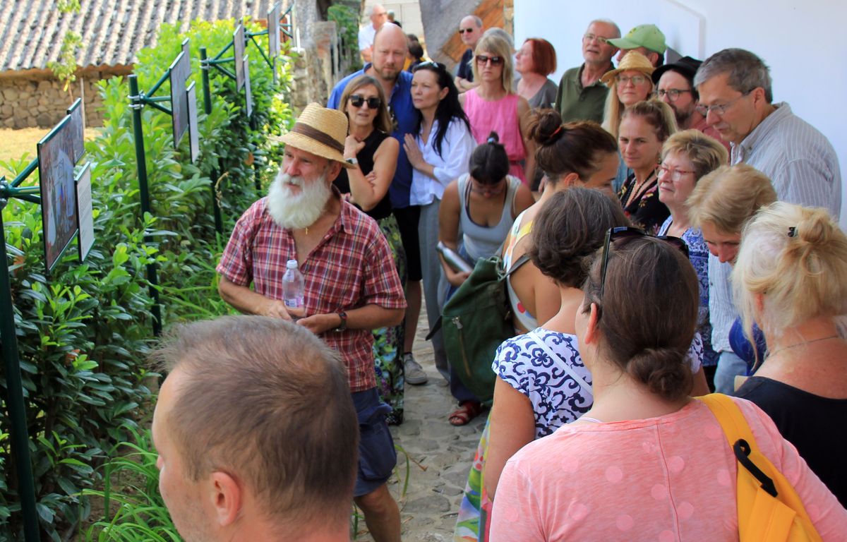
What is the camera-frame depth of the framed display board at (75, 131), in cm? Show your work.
Edge pixels: (74, 102), (79, 161)
True size across the line of sight ≈ 20.5 cm
Apparent size = √((79 - 74)² + (161 - 102)²) = 59 px
Focal length ≈ 860 px
Depth = focal length × true size / apparent size = 860 × 20.5 / 59 = 298.8 cm
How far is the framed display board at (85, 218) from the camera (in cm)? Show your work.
Edge pixels: (82, 166), (87, 256)
True size across the line of sight ≈ 30.7 cm
Apparent size = √((87 - 82)² + (256 - 166)²) = 90 px
Depth = focal length × true size / apparent size = 860 × 30.7 / 90 = 293.4 cm
